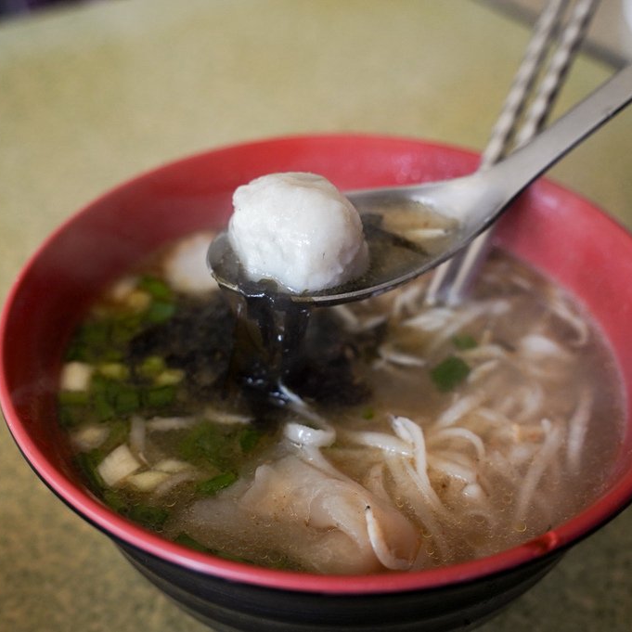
Operator: Of the spot at pixel (546, 233) and the fish dumpling, is the latter farther from the camera? (yes/no)
Robot: No
Operator: Give me the range from the camera to the red rim of bowl.
Robot: 10.1 in
Operator: How far does the camera sit from the spot at pixel (553, 390)?
Robot: 14.4 in
Operator: Check whether the distance from the camera to the spot at pixel (389, 444) exceeds 24 in. (yes/no)
Robot: No
Operator: From this vantage point, how far off is the spot at pixel (441, 469)?
Robot: 13.1 in
Operator: Checking: how far is the fish dumpling at (306, 520) from the spot at pixel (389, 444)?
Robot: 1.7 in
